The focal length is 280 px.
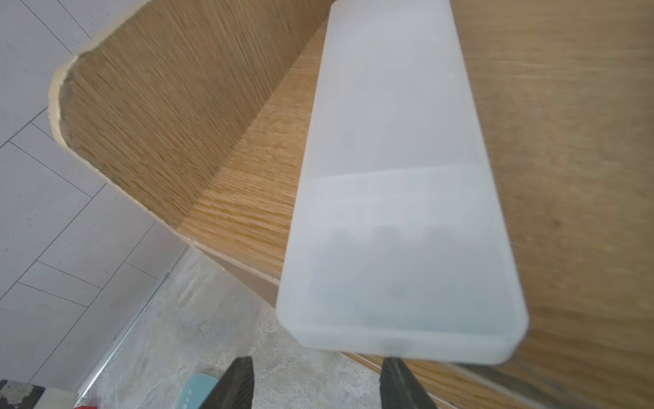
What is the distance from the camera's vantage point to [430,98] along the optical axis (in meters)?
0.135

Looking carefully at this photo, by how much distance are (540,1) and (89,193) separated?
0.659 meters

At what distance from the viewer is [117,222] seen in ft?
1.803

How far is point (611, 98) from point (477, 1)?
3.96 inches

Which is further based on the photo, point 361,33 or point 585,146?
point 361,33

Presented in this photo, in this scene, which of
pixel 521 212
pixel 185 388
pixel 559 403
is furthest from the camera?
pixel 185 388

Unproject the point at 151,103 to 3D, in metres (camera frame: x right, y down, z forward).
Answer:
(-0.084, -0.044, 0.131)

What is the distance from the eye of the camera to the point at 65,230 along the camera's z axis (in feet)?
1.590

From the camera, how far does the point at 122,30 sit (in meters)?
0.114

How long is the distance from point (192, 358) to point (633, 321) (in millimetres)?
545

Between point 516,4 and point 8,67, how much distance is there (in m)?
0.611

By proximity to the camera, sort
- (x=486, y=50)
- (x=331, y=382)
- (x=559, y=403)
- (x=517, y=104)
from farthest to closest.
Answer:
(x=331, y=382), (x=486, y=50), (x=517, y=104), (x=559, y=403)

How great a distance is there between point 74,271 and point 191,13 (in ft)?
1.913

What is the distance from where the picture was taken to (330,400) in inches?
15.08

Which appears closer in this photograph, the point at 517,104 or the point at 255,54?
the point at 517,104

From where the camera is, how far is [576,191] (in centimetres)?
10.5

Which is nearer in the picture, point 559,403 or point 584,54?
point 559,403

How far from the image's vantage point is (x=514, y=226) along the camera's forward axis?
105 mm

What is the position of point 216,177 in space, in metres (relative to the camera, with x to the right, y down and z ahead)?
(-0.067, -0.015, 0.168)

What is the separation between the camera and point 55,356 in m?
0.508

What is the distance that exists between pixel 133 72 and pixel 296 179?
8.6 cm

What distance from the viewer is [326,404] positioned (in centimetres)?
38.2

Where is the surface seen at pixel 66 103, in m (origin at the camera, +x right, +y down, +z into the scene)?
(-0.100, -0.036, 0.105)
